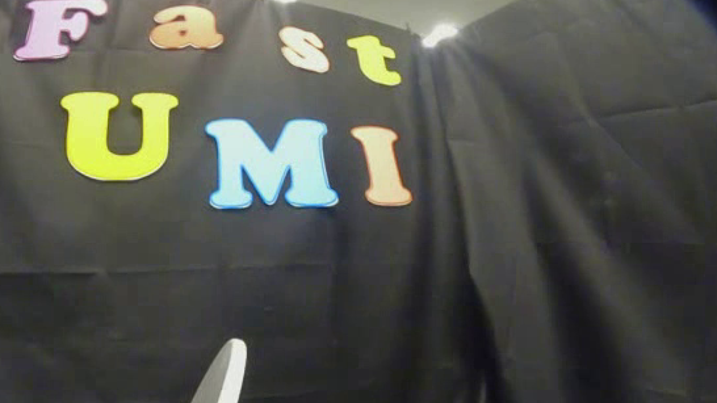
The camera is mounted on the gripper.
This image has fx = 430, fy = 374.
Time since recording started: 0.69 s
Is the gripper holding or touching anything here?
No, it isn't holding or touching anything that can be seen.
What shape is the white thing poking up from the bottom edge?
It is a narrow, tapering shape with a rounded tip.
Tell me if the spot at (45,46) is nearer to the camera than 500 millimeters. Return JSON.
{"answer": false}
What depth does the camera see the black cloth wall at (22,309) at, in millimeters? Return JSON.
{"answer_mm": 772}
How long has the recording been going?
0.69 s
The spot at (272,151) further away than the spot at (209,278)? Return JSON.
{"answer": true}
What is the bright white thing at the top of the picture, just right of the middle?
A light
